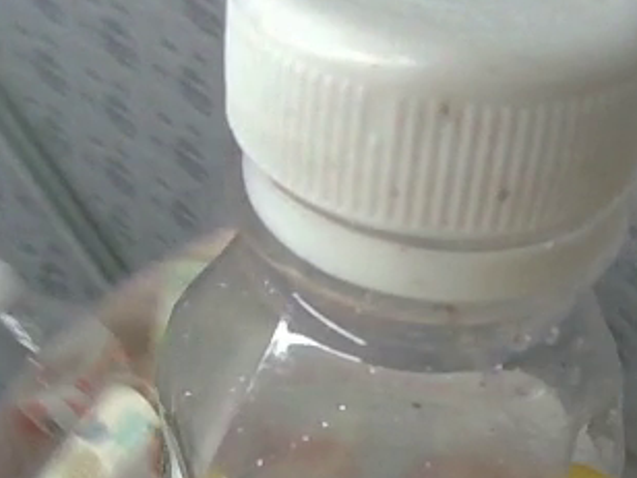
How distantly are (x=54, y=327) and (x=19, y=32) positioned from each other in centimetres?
44.2

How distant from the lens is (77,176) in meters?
0.93

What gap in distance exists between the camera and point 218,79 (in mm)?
725

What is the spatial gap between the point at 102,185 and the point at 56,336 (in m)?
0.44

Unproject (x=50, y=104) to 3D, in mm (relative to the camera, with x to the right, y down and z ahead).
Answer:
(-282, -143, 869)

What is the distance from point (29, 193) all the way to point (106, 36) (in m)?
0.24

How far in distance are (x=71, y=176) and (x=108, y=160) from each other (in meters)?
0.08

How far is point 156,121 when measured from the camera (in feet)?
2.63

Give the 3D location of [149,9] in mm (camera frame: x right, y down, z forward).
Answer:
(-148, -203, 716)

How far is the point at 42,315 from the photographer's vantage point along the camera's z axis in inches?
19.32

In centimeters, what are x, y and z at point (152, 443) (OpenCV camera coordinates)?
(-8.1, 10.1, 40.7)

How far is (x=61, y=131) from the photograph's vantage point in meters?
0.89

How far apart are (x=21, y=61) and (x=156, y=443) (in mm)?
572

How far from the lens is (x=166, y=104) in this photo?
780 millimetres

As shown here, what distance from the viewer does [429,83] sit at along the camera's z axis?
64 mm

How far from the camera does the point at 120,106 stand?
0.82m

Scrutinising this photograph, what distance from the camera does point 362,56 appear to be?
0.06 meters
